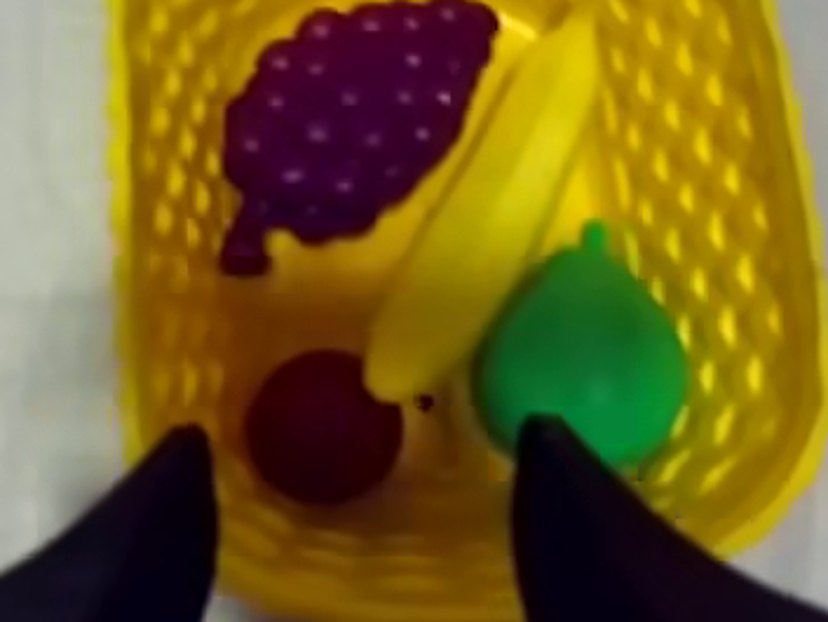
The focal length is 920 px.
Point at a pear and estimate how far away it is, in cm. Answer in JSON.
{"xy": [585, 357], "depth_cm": 25.7}
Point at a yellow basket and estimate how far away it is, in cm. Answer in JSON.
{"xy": [155, 158], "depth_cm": 23.0}
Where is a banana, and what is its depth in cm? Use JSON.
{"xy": [491, 205], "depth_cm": 28.6}
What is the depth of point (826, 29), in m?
0.354
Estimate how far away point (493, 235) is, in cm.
28.3
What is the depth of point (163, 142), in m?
0.236
